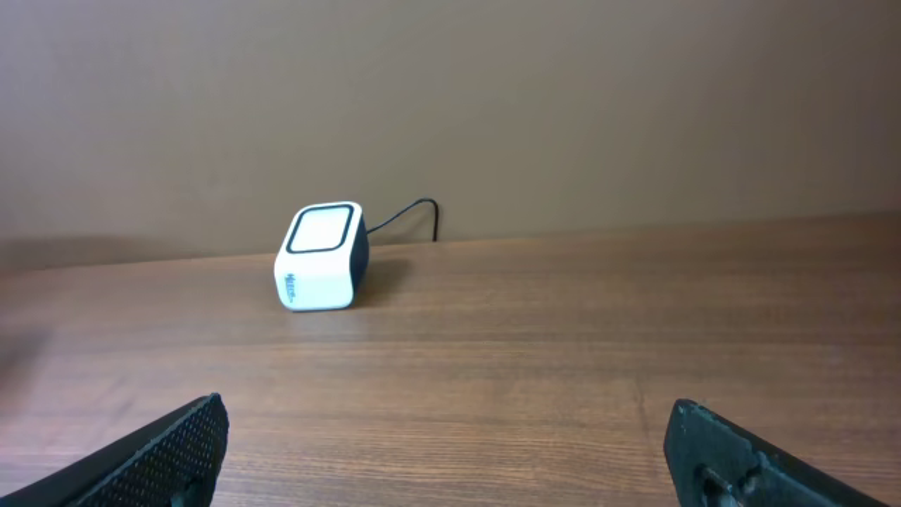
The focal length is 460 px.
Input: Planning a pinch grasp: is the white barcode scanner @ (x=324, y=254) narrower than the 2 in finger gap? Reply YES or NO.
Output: NO.
